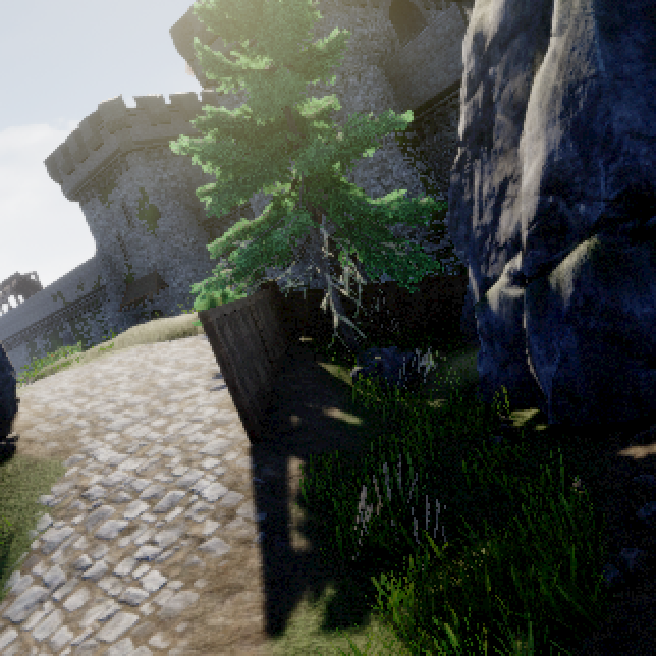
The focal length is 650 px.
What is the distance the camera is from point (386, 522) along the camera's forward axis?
672 cm

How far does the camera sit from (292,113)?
1492 cm

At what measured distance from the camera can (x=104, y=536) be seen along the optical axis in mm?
8271

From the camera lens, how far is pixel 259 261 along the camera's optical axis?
1530cm

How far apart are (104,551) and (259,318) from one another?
555cm

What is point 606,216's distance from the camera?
25.8ft

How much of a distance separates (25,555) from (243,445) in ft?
9.48

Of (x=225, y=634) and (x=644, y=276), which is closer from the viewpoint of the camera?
(x=225, y=634)

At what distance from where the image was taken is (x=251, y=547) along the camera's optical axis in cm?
719

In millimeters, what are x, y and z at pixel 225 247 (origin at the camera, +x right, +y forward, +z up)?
(-2352, 15818, 1921)

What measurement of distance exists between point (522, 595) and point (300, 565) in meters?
2.55

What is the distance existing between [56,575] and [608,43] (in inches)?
371

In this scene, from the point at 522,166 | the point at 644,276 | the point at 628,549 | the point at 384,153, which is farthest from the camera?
the point at 384,153

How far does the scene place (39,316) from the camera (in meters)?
71.1

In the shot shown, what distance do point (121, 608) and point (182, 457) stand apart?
278 centimetres

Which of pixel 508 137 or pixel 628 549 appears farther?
pixel 508 137

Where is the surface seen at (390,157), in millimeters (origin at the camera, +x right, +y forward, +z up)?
(2792, 28040, 7408)

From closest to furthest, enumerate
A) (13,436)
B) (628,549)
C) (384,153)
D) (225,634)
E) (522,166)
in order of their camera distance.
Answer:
(628,549)
(225,634)
(522,166)
(13,436)
(384,153)

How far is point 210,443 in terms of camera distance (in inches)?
379

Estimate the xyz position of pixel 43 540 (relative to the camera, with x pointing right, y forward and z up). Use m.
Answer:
(-3.51, 8.77, -2.67)

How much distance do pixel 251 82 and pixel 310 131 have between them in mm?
1911

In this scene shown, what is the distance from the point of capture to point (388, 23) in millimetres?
30076

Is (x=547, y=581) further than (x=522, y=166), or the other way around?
(x=522, y=166)
